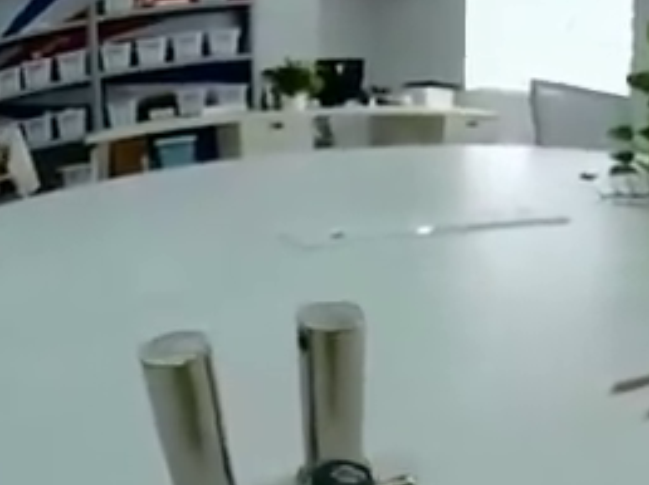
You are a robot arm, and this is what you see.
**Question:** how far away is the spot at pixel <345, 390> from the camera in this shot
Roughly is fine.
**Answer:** About 6 inches.

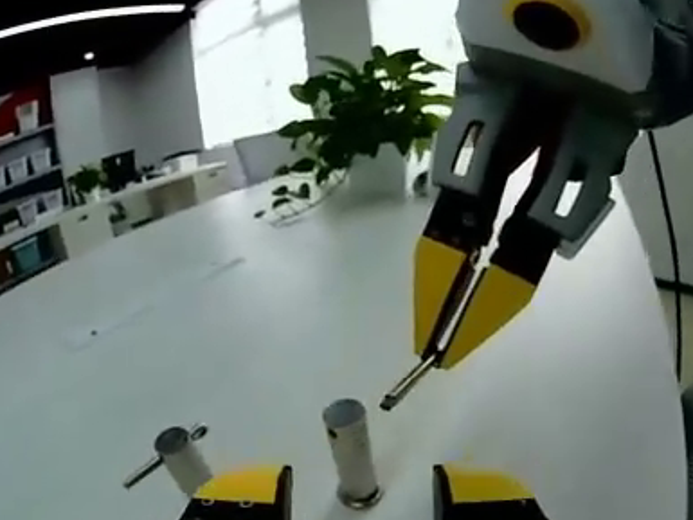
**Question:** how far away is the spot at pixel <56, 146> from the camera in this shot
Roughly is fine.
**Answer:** About 145 inches.

